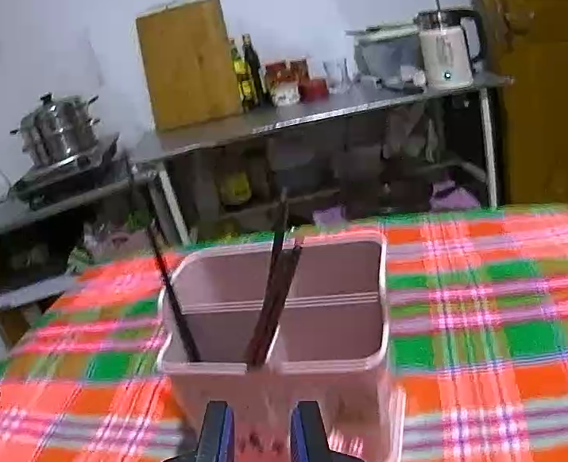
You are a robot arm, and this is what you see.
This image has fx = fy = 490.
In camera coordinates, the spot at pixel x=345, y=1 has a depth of 1.66 m.
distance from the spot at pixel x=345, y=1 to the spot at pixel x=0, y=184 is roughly 1.48 m
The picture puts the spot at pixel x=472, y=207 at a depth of 1.54 m.
